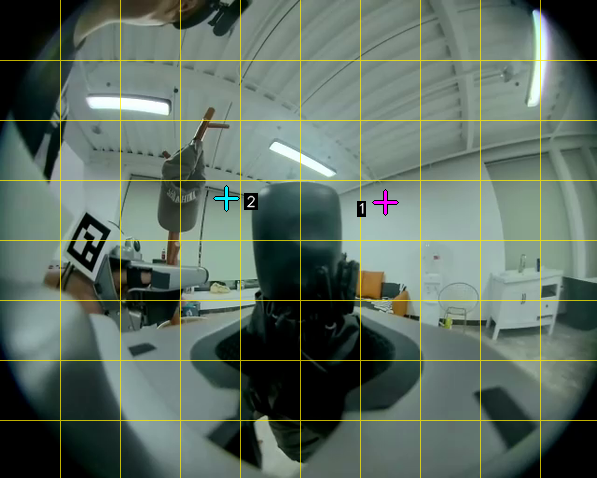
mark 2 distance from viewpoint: 9.7 ft
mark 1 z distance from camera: 8.6 ft
